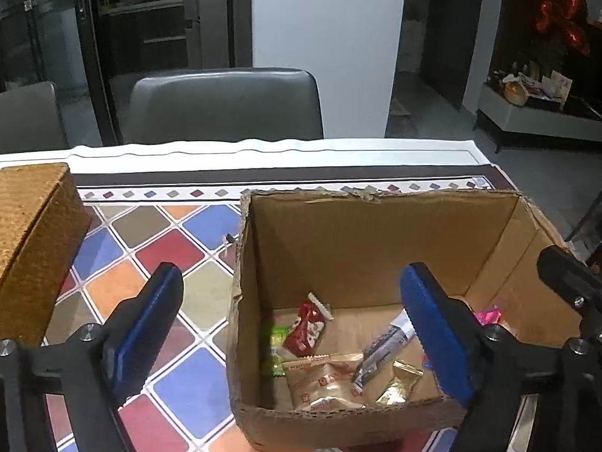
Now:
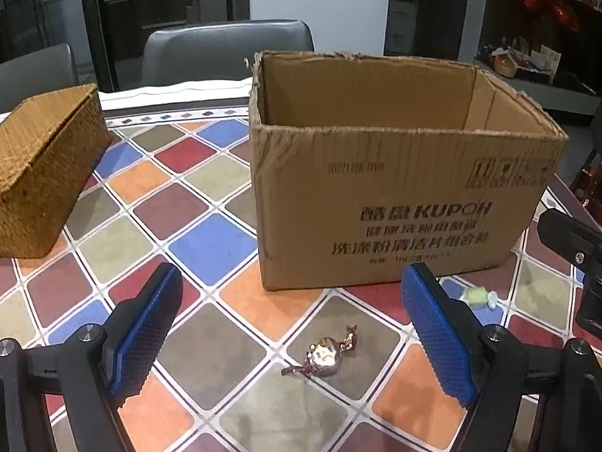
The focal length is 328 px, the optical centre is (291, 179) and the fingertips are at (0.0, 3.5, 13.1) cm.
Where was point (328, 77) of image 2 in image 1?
[337, 220]
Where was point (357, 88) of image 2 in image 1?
[373, 229]
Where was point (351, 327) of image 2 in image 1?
out of view
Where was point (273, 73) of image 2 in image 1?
[266, 217]
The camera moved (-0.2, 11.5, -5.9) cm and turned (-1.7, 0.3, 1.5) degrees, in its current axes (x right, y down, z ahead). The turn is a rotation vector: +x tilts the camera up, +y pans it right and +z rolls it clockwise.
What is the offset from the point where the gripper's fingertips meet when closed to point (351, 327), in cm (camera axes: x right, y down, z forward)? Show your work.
In image 1: out of view, so can't triangulate
Depth by eye ≈ 21.4 cm
Right of the camera ≈ 4.2 cm
Down from the camera ≈ 10.5 cm
From the fingertips = (right, down, depth) - fingertips = (4.2, 10.5, 21.4) - (0.0, 3.5, 13.1) = (4.2, 7.0, 8.3) cm
Between the fingers? no
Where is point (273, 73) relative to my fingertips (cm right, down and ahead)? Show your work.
In image 1: (266, 217)
Lens distortion: small
Without the rotation = (266, 217) rotated by (1.7, -0.3, -1.5) degrees = (265, 208)
Shift in y = 208 - 73 = 135 px
Pixels from centre = 208 - 179 = 29 px
Depth = (focal length × move down - pixels from centre × move ahead) / shift = (328 × 11.5 - 29 × (-5.9)) / 135 = (3772 - (-171.1)) / 135 = 3943.1 / 135 = 29.2 cm
Right of the camera ≈ -1.6 cm
Down from the camera ≈ -9.7 cm
From the fingertips = (right, down, depth) - fingertips = (-1.6, -9.7, 29.2) - (0.0, 3.5, 13.1) = (-1.6, -13.2, 16.1) cm
Between the fingers? no
